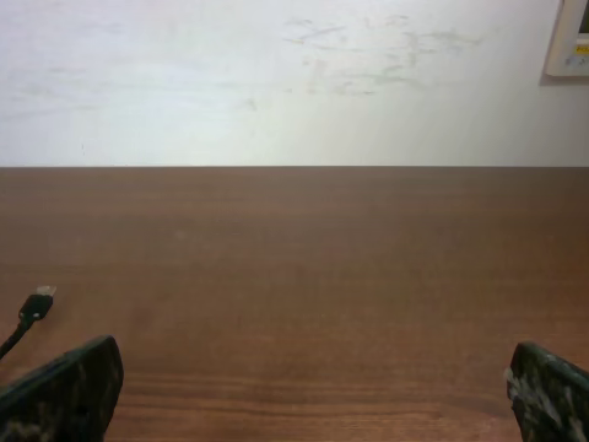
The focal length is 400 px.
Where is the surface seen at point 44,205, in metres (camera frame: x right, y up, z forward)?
(-0.325, 0.020, 0.537)

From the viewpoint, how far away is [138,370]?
304 mm

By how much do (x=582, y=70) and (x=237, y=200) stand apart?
0.505m

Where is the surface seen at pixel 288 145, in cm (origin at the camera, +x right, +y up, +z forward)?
(-0.7, 11.5, 61.0)

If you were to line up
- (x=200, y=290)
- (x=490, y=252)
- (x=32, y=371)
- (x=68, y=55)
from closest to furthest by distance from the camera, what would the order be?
(x=32, y=371) < (x=200, y=290) < (x=490, y=252) < (x=68, y=55)

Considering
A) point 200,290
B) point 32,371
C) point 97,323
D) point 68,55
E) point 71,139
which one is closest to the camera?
point 32,371

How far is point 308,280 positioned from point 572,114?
482 millimetres

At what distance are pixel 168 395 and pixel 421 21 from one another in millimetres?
514

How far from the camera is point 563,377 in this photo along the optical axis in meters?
0.073

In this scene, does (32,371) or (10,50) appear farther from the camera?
(10,50)

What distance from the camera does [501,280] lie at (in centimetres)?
37.5

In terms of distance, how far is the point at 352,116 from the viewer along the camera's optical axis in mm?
580

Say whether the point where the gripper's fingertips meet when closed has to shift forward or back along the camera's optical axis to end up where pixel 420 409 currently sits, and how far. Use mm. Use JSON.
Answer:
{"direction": "forward", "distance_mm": 169}

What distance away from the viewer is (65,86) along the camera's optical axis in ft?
1.909

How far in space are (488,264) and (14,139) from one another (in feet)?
2.259

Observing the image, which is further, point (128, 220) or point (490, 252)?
point (128, 220)

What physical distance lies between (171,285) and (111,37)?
368 mm

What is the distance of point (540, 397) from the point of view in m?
0.080

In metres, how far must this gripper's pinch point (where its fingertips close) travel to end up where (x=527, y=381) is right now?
0.047

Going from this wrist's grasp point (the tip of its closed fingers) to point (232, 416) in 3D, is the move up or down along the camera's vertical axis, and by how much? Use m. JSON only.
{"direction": "down", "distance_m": 0.096}

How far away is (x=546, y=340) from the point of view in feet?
1.016

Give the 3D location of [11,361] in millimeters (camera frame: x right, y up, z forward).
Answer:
(-216, -108, 317)

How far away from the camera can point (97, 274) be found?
40.7 cm

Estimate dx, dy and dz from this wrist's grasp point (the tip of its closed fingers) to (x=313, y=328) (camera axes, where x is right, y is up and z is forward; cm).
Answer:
(1.1, -5.5, 23.8)

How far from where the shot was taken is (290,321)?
34.1cm

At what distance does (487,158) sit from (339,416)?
19.30 inches

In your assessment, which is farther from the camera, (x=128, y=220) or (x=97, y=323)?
(x=128, y=220)
